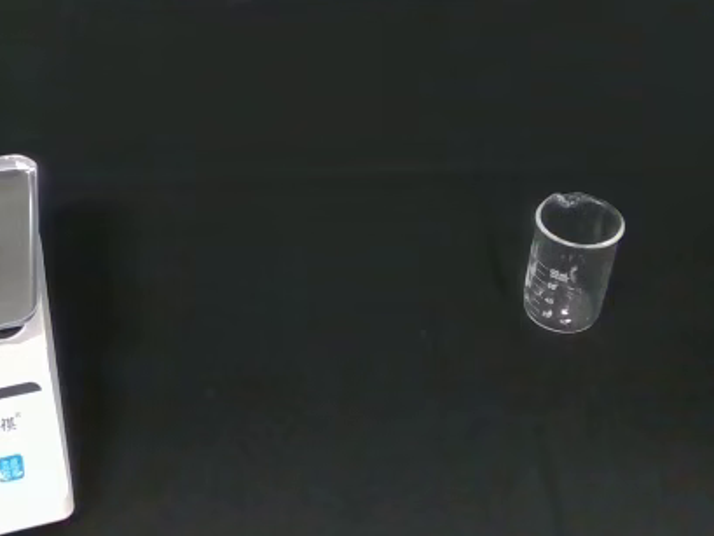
[INFO] foreground pick, the spot at pixel <543, 494> vs the spot at pixel <198, 297>: spot at pixel <543, 494>
[INFO] the spot at pixel <292, 233> depth value (centimetres): 75.5
[INFO] the spot at pixel <562, 428> camera range (centimetres): 63.8
[INFO] straight-line distance the spot at pixel <264, 173> to the spot at pixel <75, 173> (centimetres): 14.2
[INFO] the spot at pixel <463, 182> observed depth (centimetres): 80.3
[INFO] depth to the spot at pixel <264, 173> (centimetres): 80.3
